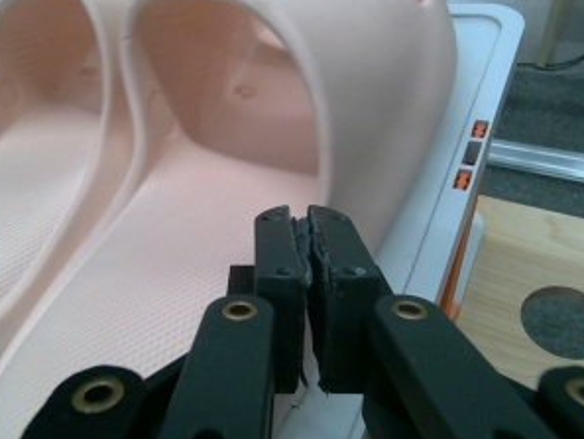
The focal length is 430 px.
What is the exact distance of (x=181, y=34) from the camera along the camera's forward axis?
0.543ft

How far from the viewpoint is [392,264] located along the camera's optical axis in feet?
0.473

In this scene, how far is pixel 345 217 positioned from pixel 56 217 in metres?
0.124

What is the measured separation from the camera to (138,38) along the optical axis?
15.3 centimetres

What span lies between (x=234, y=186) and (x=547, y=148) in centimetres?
122.5

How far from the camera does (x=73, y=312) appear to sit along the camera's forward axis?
132 mm

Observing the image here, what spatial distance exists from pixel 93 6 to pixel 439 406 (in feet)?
0.548

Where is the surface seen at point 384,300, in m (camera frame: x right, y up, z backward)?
(0.016, -0.014, -0.076)

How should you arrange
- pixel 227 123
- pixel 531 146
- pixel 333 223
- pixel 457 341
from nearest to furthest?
pixel 457 341 < pixel 333 223 < pixel 227 123 < pixel 531 146

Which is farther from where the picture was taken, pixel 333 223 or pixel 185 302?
pixel 185 302

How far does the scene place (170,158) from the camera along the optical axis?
0.167 meters

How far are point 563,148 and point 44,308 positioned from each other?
1.304 meters

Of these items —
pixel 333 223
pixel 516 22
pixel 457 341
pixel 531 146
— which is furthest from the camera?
pixel 531 146

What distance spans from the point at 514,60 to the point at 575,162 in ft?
3.621

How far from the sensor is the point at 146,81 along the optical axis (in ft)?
0.523

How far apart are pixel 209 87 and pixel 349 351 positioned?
139 millimetres

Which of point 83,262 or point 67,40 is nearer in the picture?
point 83,262

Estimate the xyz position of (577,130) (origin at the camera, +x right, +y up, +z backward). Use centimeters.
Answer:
(75.4, 23.5, -117.7)

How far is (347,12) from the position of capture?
0.134 m

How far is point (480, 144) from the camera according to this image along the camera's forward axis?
163mm

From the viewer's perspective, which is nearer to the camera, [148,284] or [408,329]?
[408,329]

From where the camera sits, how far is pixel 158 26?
15.7cm

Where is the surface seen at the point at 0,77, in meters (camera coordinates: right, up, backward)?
(-0.141, 0.069, -0.197)
